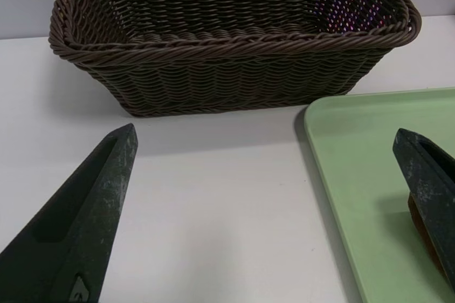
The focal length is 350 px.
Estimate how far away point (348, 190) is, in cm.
29.0
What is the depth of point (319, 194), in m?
0.291
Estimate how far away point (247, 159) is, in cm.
31.3
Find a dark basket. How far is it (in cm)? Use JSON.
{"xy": [206, 30], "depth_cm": 42.9}
